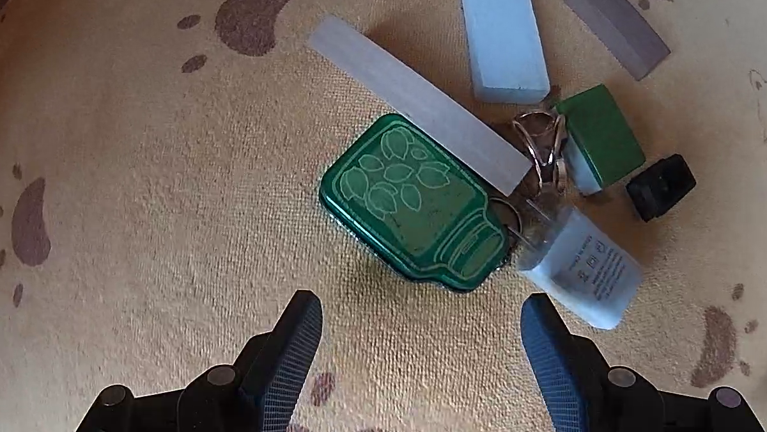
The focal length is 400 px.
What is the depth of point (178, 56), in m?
0.15
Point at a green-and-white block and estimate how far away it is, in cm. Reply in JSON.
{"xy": [601, 139], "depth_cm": 14.7}
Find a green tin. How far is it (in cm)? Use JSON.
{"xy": [418, 203], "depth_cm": 13.1}
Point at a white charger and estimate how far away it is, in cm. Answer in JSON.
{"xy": [585, 274], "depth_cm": 13.1}
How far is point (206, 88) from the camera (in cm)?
15.1
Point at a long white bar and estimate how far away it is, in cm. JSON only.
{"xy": [412, 101], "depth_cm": 12.9}
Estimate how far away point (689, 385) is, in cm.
14.7
